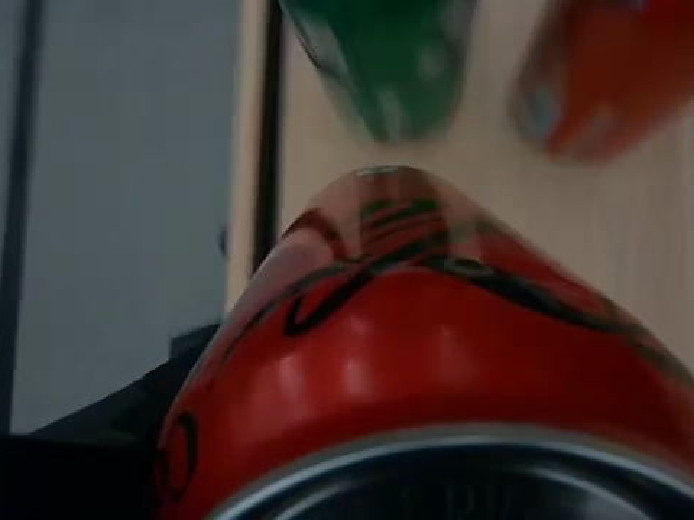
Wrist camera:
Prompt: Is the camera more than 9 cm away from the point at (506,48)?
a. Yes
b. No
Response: a.

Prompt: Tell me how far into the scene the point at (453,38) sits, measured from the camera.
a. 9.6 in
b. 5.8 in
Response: b.

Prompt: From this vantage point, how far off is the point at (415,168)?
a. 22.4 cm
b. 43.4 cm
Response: a.

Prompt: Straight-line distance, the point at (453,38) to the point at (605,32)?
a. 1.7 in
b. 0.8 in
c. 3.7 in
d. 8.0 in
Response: a.

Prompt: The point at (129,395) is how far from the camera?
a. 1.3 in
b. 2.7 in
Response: b.

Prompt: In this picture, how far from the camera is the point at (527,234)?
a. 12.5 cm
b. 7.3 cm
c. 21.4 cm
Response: c.

